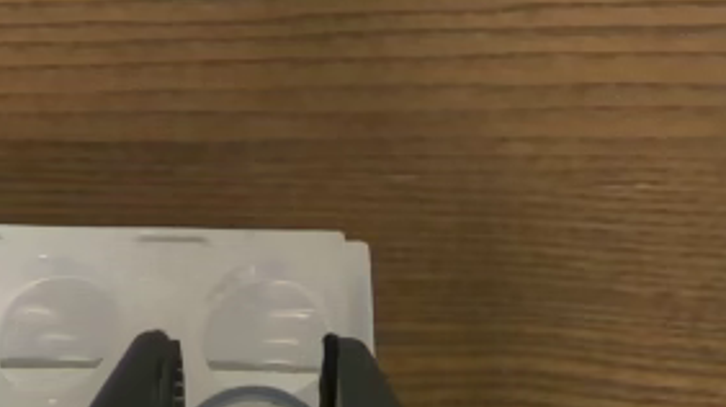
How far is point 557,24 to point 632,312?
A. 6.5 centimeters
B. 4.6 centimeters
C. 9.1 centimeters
C

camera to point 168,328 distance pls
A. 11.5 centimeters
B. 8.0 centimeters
A

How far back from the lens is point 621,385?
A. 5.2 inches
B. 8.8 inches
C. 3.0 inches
B

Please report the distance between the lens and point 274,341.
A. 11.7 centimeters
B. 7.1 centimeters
A

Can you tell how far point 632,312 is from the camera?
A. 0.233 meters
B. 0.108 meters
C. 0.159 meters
A

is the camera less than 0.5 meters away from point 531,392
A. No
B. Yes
B

